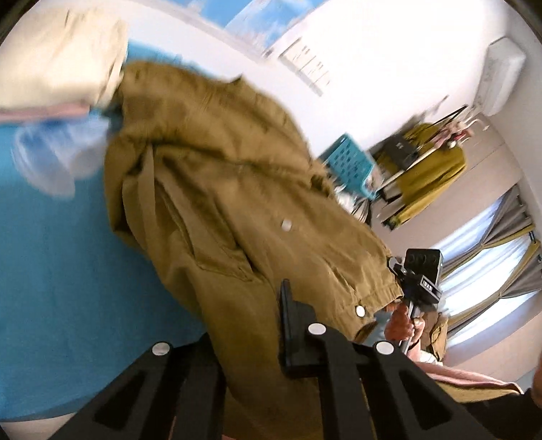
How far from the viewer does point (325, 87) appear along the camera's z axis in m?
0.54

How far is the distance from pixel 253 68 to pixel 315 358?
0.52m

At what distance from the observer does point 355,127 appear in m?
0.78

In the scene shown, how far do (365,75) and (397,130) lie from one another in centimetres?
54.6

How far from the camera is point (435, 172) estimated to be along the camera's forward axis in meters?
0.78

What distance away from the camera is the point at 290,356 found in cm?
6.4

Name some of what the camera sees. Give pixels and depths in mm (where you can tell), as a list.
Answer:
- teal plastic crate [349,161]: 804 mm
- pale blue-and-white cloth [59,153]
- cream folded garment [55,57]
- bright blue tabletop [48,264]

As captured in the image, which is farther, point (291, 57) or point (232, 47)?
point (291, 57)

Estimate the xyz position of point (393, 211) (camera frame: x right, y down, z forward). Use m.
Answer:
(0.578, -0.046, 0.924)

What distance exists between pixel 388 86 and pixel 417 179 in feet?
1.51

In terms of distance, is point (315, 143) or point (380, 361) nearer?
point (380, 361)

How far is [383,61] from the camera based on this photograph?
48.3 cm

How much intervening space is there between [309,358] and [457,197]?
182.8cm

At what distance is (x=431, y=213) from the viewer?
134.8 cm

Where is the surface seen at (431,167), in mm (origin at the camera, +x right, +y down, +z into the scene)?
(739, -254, 801)

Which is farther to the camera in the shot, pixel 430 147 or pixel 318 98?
pixel 430 147

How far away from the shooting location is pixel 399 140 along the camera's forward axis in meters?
0.92

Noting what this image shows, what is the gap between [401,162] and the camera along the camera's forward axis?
890mm
